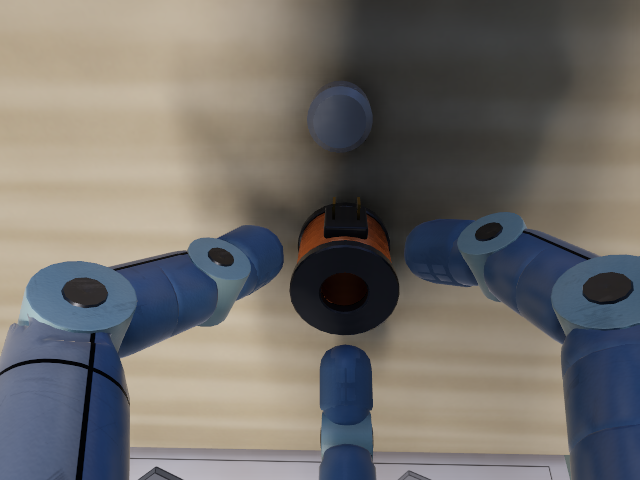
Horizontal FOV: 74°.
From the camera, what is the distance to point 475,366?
19.0 centimetres

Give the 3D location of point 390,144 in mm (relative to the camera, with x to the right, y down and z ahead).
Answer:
(24, -33, 144)

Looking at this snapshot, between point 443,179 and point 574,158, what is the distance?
0.143 ft

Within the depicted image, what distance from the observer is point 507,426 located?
20.8 cm

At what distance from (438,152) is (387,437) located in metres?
0.15

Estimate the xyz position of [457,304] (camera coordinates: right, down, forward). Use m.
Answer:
(0.057, 0.027, 0.174)

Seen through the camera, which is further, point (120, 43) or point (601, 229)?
point (601, 229)

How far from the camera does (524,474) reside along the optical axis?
220 mm

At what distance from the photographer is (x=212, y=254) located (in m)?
0.10

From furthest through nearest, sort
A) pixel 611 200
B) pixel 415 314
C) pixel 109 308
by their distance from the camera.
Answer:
1. pixel 415 314
2. pixel 611 200
3. pixel 109 308

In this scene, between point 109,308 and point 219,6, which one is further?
point 219,6

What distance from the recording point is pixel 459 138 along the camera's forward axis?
5.59 inches

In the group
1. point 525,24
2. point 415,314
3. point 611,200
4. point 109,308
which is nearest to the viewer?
point 109,308

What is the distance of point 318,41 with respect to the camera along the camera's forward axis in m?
0.13

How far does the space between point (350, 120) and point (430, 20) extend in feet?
0.12

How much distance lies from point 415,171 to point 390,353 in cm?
8.5

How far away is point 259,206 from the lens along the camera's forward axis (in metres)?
0.16

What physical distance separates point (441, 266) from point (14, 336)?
0.09m

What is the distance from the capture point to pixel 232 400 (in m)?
0.21

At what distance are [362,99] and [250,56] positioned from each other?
39 mm

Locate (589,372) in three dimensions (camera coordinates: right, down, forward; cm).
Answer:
(3.9, 1.9, 6.1)

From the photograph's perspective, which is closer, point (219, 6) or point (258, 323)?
point (219, 6)

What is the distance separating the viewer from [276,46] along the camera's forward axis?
13.1 cm
